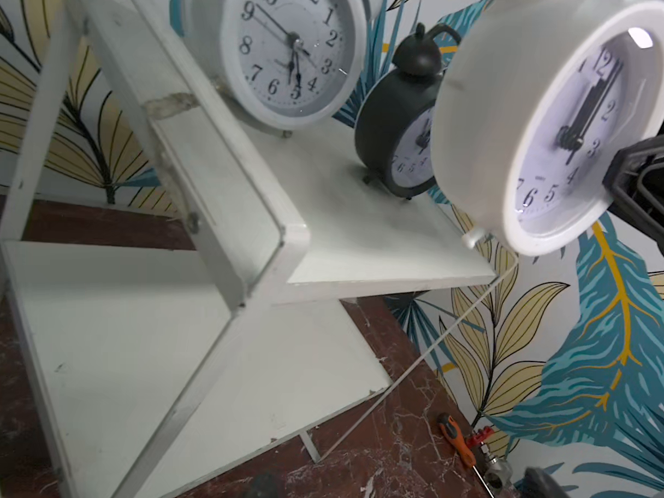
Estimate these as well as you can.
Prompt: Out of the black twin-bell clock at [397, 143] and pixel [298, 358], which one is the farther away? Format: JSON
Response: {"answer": "pixel [298, 358]"}

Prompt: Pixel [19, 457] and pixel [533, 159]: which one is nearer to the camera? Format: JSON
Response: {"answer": "pixel [533, 159]"}

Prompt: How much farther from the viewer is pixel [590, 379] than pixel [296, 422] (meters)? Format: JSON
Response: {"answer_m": 0.310}

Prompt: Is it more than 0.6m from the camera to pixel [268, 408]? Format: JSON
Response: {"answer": false}

